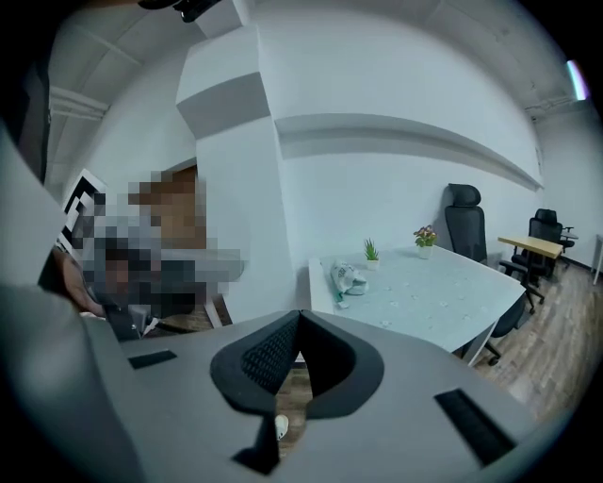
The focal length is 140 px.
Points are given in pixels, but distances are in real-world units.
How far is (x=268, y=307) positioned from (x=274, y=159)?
0.722m

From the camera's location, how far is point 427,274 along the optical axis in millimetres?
448

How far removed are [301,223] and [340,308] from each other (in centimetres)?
52.1

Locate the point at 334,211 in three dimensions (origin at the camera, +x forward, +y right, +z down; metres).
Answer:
(0.780, 0.188, -0.159)

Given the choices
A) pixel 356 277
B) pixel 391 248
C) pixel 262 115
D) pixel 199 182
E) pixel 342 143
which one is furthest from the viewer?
pixel 391 248

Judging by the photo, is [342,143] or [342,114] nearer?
[342,114]

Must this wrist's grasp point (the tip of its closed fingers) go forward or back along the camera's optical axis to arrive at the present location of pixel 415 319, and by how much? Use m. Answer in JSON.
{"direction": "forward", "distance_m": 0.165}

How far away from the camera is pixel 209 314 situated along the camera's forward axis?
0.901 metres

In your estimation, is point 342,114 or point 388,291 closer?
point 388,291

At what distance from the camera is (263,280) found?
0.677m

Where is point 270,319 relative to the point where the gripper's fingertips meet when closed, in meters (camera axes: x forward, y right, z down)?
(-0.013, -0.015, 0.004)

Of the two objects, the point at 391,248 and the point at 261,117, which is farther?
the point at 391,248

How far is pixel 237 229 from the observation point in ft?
2.065

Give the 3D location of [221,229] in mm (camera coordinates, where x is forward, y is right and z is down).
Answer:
(632, -382, -50)

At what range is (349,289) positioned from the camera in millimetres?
414

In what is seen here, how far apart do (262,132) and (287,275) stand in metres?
0.674

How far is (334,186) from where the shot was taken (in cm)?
75.6

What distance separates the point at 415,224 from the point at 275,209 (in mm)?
880

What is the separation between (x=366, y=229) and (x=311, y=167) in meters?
0.479

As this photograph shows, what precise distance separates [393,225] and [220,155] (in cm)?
102.6

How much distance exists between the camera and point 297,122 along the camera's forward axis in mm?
593

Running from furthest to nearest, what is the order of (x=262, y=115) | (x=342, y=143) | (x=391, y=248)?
(x=391, y=248)
(x=342, y=143)
(x=262, y=115)

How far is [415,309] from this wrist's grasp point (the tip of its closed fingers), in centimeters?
39.5

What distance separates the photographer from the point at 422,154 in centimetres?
69.1

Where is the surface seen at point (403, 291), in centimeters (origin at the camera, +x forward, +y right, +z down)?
(38.6, 32.9, 16.7)

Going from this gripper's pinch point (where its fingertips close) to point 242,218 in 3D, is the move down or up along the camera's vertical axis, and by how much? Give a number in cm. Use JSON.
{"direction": "up", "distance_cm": 15.2}

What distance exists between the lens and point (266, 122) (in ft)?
1.724
